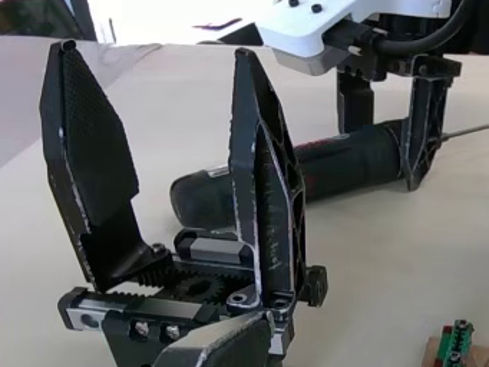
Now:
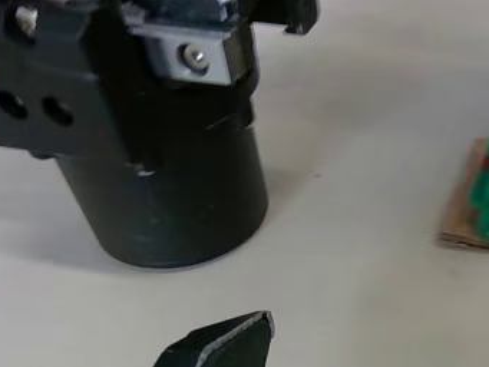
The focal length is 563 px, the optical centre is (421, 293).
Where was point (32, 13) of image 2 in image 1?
[175, 327]
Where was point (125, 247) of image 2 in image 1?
out of view
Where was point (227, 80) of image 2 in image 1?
[281, 351]
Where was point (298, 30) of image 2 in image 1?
[317, 305]
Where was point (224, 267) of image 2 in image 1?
out of view
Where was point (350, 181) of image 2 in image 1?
out of view
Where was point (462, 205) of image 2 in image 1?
out of view
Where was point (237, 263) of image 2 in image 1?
out of view
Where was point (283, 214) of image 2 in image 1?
out of view
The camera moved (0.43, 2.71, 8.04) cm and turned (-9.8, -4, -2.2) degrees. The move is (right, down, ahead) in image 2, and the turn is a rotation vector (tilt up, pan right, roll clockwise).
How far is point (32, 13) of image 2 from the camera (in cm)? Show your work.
In image 1: (175, 327)
Lens distortion: too large to triangulate
Depth ≈ 9.6 cm
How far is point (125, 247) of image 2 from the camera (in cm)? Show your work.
In image 1: out of view, so can't triangulate
Depth ≈ 14.3 cm
